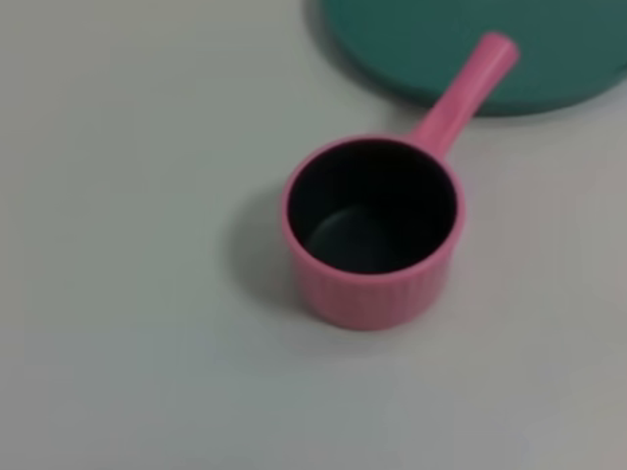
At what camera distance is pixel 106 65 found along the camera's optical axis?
56.3 centimetres

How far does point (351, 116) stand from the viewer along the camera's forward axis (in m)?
0.519

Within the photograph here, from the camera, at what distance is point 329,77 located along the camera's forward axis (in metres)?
0.544

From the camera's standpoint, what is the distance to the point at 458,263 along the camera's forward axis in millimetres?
444

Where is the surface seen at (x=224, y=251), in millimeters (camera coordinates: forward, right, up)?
(458, -50, -9)

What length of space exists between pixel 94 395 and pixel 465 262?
206 millimetres

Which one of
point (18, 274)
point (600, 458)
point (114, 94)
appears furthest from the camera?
point (114, 94)

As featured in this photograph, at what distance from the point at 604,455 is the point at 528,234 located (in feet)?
0.421

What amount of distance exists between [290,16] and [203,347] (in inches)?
10.73

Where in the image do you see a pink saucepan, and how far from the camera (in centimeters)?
(375, 232), 44.2 centimeters

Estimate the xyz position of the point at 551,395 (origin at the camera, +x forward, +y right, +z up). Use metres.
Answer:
(0.394, 0.113, -0.076)

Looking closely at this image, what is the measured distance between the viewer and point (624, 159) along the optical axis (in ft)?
1.589

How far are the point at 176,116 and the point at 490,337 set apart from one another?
0.247 metres

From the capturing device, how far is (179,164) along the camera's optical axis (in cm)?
50.2

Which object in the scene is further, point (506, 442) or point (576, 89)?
point (576, 89)

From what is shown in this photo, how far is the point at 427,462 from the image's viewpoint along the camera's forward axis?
1.234ft

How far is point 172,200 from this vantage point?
0.484m
